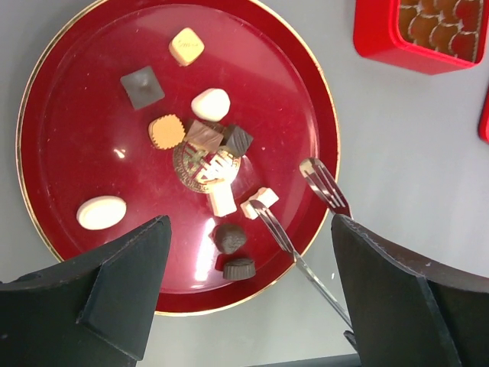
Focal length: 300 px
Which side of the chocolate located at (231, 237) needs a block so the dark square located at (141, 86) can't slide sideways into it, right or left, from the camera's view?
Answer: Left
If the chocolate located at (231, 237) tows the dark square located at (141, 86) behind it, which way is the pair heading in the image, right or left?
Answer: Right
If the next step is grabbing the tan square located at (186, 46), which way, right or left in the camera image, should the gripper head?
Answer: Left
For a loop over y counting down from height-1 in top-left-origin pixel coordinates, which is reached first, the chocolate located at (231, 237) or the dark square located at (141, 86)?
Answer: The chocolate
